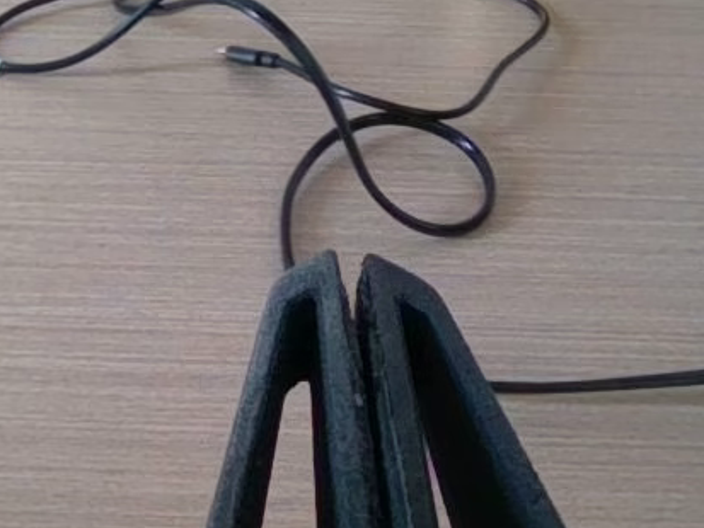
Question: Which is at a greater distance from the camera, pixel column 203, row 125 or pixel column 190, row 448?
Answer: That would be pixel column 203, row 125.

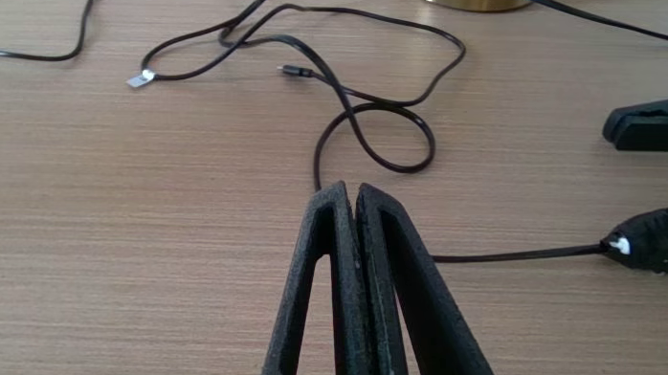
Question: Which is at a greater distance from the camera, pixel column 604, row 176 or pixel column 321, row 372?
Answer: That would be pixel column 604, row 176.

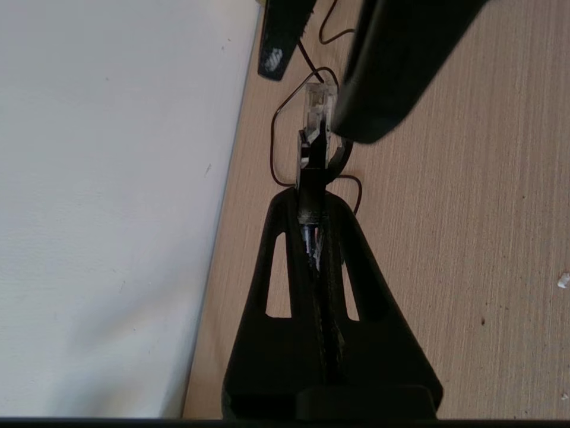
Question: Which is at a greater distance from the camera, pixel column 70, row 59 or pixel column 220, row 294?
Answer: That would be pixel column 220, row 294.

